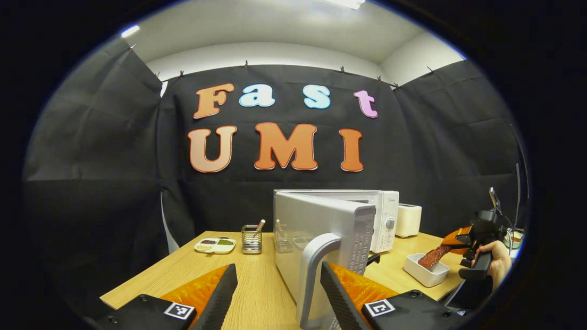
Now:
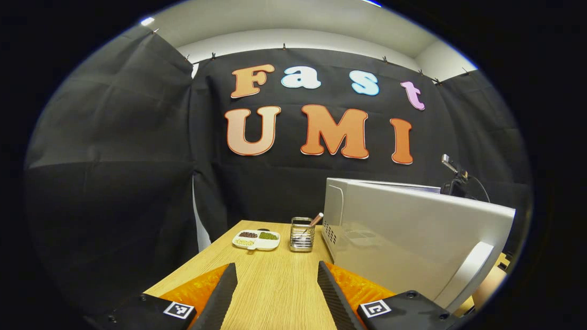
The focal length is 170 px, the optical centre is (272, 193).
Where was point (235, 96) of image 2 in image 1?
[197, 116]
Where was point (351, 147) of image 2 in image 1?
[300, 160]
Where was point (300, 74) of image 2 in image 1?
[256, 93]
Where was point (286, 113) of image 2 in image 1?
[242, 132]
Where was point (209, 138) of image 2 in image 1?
[174, 156]
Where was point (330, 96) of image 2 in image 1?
[283, 113]
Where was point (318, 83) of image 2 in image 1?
[272, 101]
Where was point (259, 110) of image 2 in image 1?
[217, 130]
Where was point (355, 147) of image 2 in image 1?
[305, 159]
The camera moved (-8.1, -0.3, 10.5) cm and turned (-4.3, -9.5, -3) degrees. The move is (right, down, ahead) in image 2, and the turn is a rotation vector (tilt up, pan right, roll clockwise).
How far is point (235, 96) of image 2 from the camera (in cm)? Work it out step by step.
Same point in image 1: (197, 116)
Lens distortion: too large to triangulate
Depth by eye ~ 84.3 cm
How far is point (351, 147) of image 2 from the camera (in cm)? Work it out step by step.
Same point in image 1: (300, 160)
Lens distortion: too large to triangulate
Depth by eye ~ 78.9 cm
